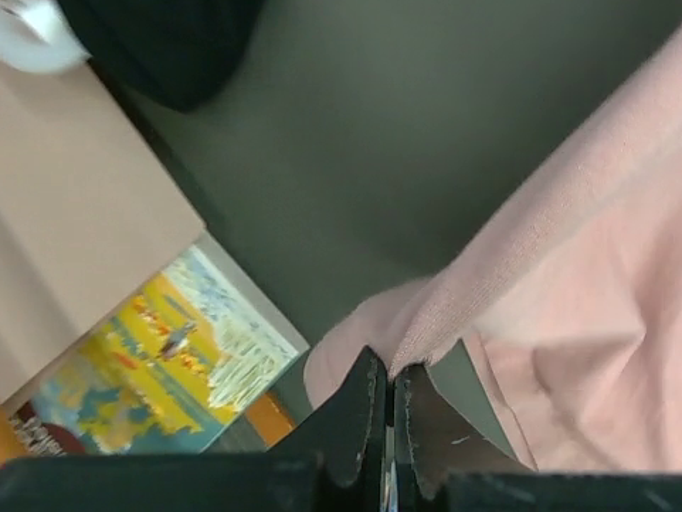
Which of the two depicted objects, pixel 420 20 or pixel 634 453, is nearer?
pixel 634 453

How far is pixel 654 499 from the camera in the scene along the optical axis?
0.03 meters

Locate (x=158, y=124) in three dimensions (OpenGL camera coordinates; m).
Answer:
(-0.123, 0.089, -0.392)

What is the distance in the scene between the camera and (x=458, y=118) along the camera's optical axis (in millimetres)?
345

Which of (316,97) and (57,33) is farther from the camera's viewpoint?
(316,97)

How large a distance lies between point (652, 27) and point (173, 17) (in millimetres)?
267

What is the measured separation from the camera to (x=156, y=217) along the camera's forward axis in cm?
33.1

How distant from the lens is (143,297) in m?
0.34

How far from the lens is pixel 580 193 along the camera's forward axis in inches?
5.03

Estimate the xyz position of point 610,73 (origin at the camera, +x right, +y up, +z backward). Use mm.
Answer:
(161, 110, -324)

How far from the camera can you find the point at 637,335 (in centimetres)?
30.6

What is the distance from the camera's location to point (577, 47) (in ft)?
1.08

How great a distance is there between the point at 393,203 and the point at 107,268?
0.17 metres

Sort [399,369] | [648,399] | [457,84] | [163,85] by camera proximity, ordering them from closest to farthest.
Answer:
[399,369]
[163,85]
[648,399]
[457,84]

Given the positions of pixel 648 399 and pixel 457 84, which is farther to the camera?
pixel 457 84

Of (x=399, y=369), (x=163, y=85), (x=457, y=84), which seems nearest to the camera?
(x=399, y=369)

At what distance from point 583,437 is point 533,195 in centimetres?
24.2

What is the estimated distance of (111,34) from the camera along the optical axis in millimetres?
266

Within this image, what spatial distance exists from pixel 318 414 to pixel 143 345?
10.52 inches

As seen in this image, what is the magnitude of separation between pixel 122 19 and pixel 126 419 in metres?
0.22

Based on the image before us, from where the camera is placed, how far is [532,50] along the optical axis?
13.18 inches

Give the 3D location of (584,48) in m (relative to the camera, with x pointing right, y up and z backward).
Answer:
(0.147, 0.125, -0.328)

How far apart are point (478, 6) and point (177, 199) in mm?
216
